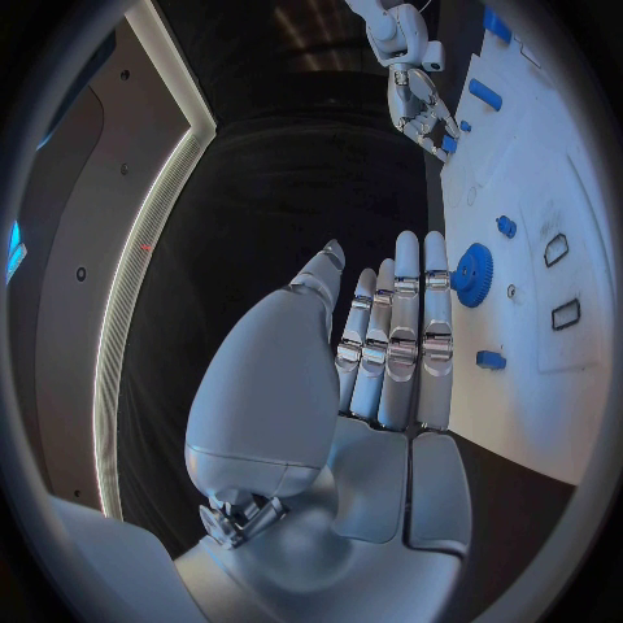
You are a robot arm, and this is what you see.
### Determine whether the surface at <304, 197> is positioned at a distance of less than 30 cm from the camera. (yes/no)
No

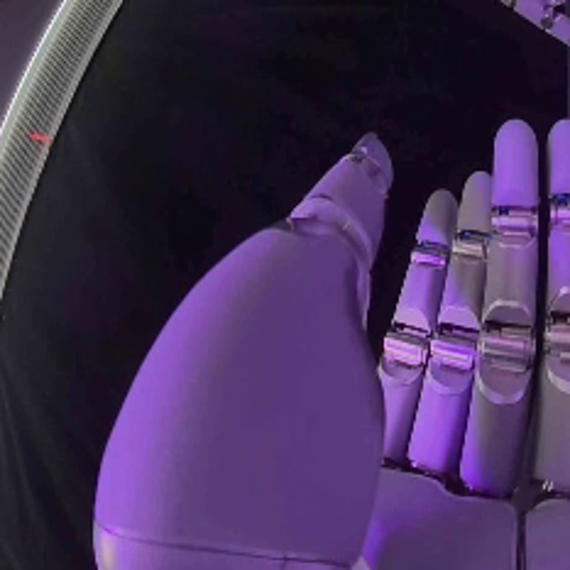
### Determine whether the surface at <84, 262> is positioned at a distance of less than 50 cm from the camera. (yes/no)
No

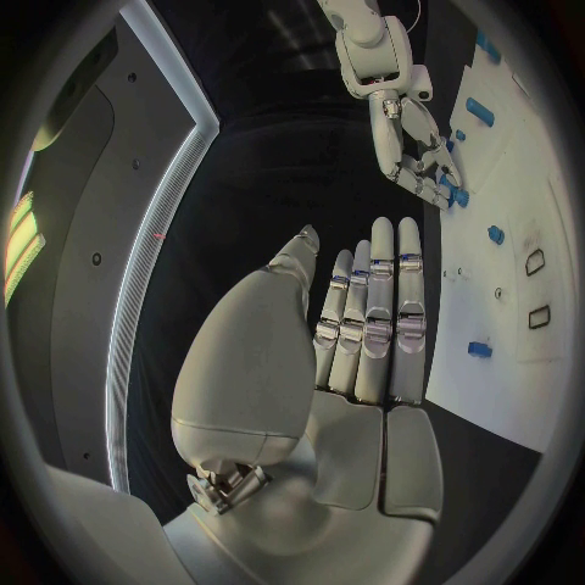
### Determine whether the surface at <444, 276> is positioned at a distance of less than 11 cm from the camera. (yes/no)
No

